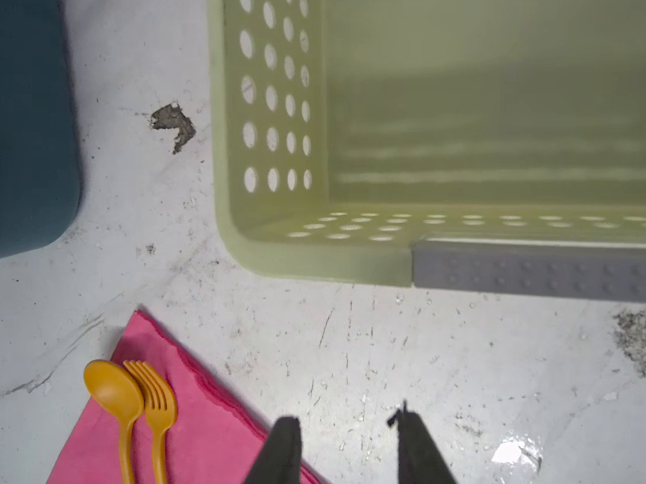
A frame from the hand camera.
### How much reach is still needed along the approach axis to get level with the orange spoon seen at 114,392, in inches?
4.3 inches or so.

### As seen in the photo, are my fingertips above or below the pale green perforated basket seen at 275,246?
The fingertips appear below the pale green perforated basket seen at 275,246 in the photo.

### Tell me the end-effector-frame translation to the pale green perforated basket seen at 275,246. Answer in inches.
The fingertips will meet the pale green perforated basket seen at 275,246 after a gripper-frame move of 0.8 inches to the left, 0.8 inches up and 1.8 inches forward.

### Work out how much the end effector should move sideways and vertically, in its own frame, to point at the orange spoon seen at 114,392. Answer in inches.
The in-plane displacement from the gripper axis to the orange spoon seen at 114,392 amounts to 5.5 inches to the left and 4.6 inches down.

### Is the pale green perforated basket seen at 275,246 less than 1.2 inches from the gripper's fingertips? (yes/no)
No.

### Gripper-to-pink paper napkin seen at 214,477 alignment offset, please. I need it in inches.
I'd say 3.0 inches to the left and 6.1 inches down.

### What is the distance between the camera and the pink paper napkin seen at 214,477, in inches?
It's roughly 9.3 inches from the lens.

